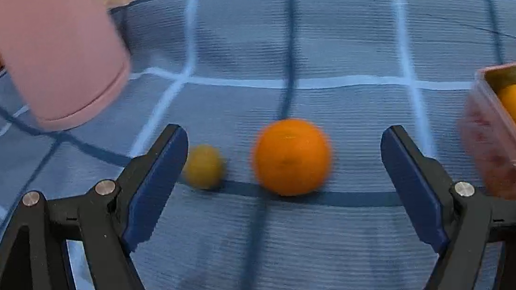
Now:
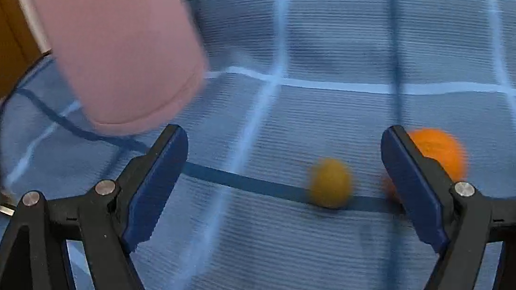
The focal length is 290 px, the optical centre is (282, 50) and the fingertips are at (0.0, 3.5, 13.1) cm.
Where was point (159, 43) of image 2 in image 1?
[82, 50]
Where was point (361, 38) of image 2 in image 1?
[261, 37]
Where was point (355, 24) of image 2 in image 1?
[256, 24]
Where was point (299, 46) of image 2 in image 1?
[205, 47]
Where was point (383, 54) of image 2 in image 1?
[280, 51]
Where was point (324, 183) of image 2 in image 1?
[197, 167]
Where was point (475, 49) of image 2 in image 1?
[378, 42]
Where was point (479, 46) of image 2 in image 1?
[382, 39]
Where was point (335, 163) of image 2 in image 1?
[209, 150]
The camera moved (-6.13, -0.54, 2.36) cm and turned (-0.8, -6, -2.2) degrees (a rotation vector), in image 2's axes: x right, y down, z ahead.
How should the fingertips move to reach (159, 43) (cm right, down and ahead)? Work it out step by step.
In image 1: (82, 50)
Lens distortion: too large to triangulate
Depth ≈ 20.8 cm
Right of the camera ≈ -9.4 cm
Down from the camera ≈ -0.5 cm
Offset = (right, down, depth) - fingertips = (-9.4, -0.5, 20.8) - (0.0, 3.5, 13.1) = (-9.4, -4.0, 7.7) cm
Between the fingers? no
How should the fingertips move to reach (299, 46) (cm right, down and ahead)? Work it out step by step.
In image 1: (205, 47)
Lens distortion: small
Without the rotation = (205, 47) rotated by (0.8, 6, 2.2) degrees = (237, 41)
Shift in x = 237 - 299 = -62 px
Pixels from centre = 237 - 282 = -45 px
Depth = (focal length * move right - pixels from centre * move ahead) / shift = (290 * (-6.13) - (-45) * 2.36) / (-62) = (-1777.7 - (-106.2)) / (-62) = -1671.5 / (-62) = 27.0 cm
Right of the camera = (x - centre x) * depth / focal length = (299 - 282) * 27.0 / 290 = 1.6 cm
Down from the camera = (y - centre y) * depth / focal length = (46 - 50) * 27.0 / 290 = -0.4 cm
Offset = (right, down, depth) - fingertips = (1.6, -0.4, 27.0) - (0.0, 3.5, 13.1) = (1.6, -3.9, 13.9) cm
Between the fingers? no
